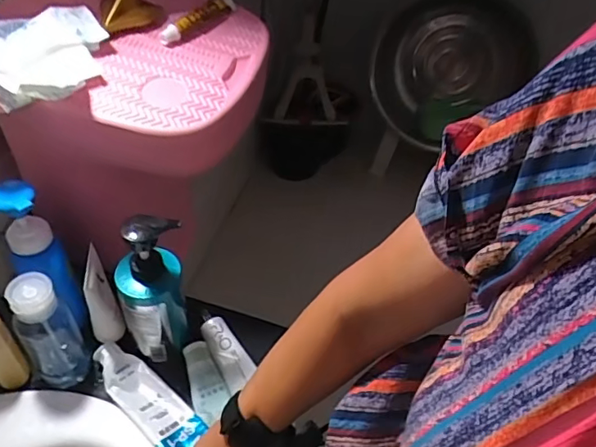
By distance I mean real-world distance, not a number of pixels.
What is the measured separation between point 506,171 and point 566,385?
0.11 metres

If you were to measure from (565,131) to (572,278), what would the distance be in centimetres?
6.9

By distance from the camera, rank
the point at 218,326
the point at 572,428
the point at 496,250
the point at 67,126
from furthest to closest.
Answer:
the point at 218,326 → the point at 67,126 → the point at 496,250 → the point at 572,428

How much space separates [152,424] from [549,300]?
1.635 feet

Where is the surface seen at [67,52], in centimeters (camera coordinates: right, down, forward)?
(-24.6, -18.2, 56.0)

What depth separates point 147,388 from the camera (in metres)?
0.63

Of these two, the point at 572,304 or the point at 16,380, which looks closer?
the point at 572,304

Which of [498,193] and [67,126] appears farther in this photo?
[67,126]

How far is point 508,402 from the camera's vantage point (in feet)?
0.81

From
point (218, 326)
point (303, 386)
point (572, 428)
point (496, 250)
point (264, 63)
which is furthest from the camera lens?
point (218, 326)

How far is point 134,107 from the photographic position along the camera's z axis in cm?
54.0

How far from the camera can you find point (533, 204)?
262 millimetres

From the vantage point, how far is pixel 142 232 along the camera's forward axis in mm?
533

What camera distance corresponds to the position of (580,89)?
0.24 meters

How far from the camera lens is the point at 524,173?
0.862 feet

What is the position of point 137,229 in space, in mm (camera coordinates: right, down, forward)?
(-165, 6, 539)

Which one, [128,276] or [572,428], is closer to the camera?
[572,428]

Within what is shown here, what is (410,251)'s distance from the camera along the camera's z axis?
35.9 cm

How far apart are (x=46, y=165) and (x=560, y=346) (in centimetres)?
59.3

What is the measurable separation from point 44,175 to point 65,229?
115 mm

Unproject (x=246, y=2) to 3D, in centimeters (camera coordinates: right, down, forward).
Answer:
(-15.0, -63.8, 152.0)

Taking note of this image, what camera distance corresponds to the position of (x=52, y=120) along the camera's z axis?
0.54 m

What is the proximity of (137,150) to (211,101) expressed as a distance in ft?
0.31
